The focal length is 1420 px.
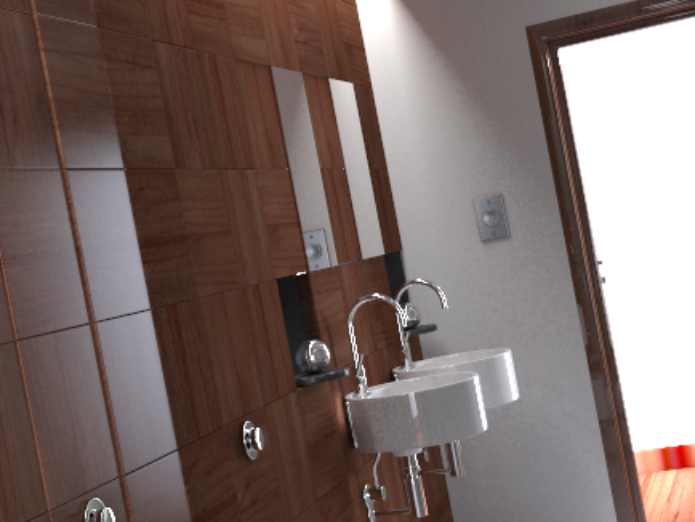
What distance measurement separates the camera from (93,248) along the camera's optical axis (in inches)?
114

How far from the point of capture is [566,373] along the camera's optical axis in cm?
290

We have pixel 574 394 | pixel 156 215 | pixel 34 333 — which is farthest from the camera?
pixel 156 215

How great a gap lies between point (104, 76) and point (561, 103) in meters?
0.98

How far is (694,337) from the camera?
9.28 feet

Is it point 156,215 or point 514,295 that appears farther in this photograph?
point 156,215

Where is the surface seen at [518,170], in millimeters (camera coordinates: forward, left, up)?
(2899, -337, 180)

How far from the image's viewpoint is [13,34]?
274 cm

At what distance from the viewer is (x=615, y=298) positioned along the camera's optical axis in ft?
9.40

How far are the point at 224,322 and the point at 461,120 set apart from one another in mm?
667

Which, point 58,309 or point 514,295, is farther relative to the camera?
point 514,295

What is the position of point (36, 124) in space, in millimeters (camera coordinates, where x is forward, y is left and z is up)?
(2760, 613, 271)

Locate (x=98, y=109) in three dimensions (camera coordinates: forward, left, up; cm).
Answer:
(304, 54, 33)

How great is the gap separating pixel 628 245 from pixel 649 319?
0.49ft

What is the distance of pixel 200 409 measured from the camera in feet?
10.2

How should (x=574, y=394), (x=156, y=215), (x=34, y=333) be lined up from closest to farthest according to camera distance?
(x=34, y=333) < (x=574, y=394) < (x=156, y=215)

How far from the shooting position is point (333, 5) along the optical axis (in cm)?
298

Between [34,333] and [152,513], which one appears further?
[152,513]

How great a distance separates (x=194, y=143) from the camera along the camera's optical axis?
308 cm

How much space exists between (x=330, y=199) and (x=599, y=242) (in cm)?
55

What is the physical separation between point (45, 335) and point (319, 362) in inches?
25.4

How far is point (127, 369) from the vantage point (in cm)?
295

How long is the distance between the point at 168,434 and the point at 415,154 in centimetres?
81
